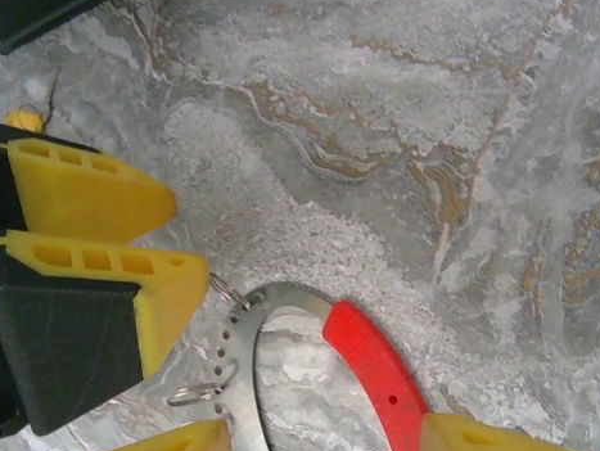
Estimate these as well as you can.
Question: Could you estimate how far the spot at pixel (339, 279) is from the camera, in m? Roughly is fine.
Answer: 0.20 m

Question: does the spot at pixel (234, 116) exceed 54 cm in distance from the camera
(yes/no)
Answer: no

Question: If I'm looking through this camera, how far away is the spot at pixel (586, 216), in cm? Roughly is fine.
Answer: 15 cm

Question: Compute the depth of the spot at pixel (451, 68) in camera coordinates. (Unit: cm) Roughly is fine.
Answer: 19 cm

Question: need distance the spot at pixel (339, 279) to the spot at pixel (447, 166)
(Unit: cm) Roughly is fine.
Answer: 6 cm

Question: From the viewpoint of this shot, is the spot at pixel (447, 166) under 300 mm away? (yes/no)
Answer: yes

